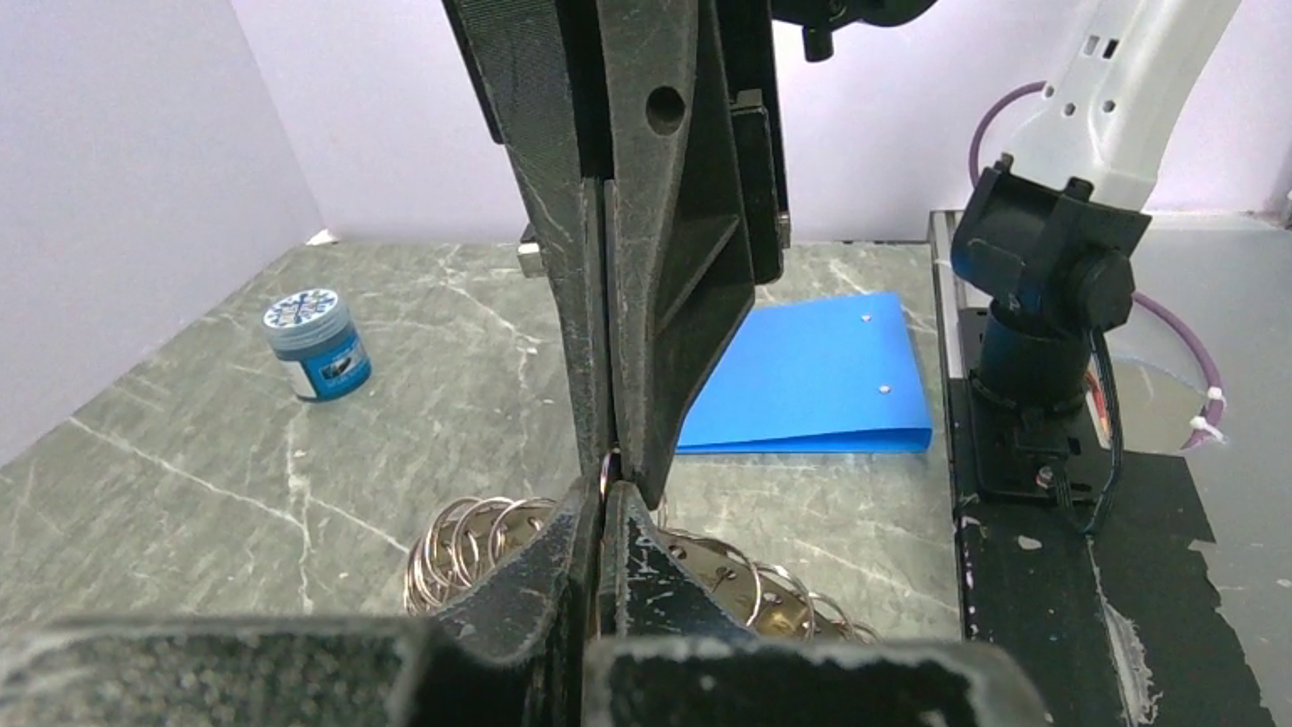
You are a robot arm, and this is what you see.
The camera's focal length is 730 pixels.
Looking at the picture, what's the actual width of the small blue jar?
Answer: 6.0 cm
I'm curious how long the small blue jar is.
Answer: 8.7 cm
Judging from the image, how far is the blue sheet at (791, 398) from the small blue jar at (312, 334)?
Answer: 36.1 cm
